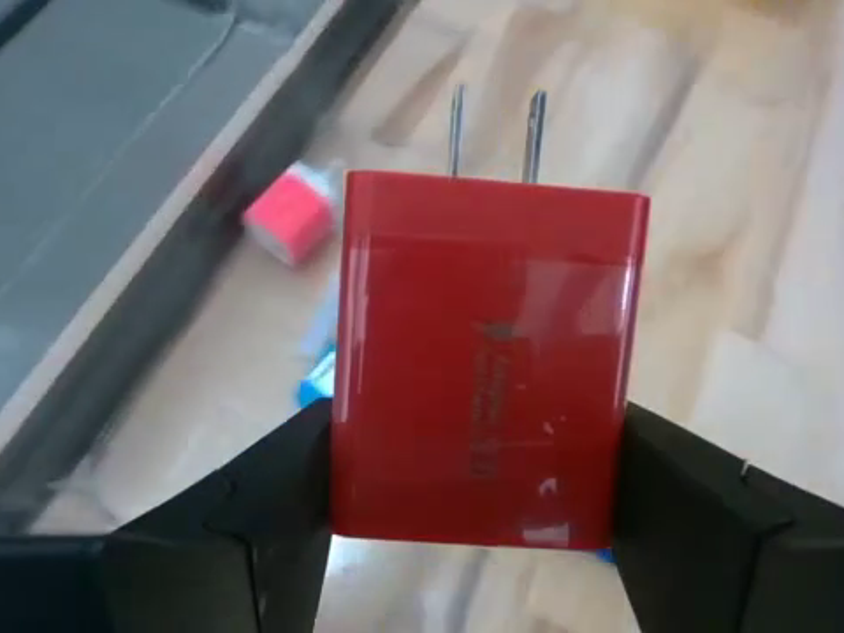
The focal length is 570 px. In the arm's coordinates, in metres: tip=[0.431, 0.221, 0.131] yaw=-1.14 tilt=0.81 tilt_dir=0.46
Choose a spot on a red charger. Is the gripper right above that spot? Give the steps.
Red charger: pixel (487, 352)
Where the gripper would land: (469, 421)
Offset right in the picture ≈ 0.000 m
Offset up in the picture ≈ 0.001 m
Picture right, in the arm's axes = (cos(yaw), sin(yaw)) = (cos(-1.14), sin(-1.14)) = (0.418, -0.909)
Picture up, in the arm's axes = (-sin(yaw), cos(yaw)) = (0.909, 0.418)
Move = offset right × picture right + offset up × picture up = 0.000 × (0.418, -0.909) + 0.001 × (0.909, 0.418) = (0.001, 0.000) m
New position = tip + move = (0.431, 0.221) + (0.001, 0.000) = (0.432, 0.221) m
Distance to move = √(0.001² + 0.000²) = 0.001 m
Lined up (within 0.02 m)? 0.001 < 0.02, so yes
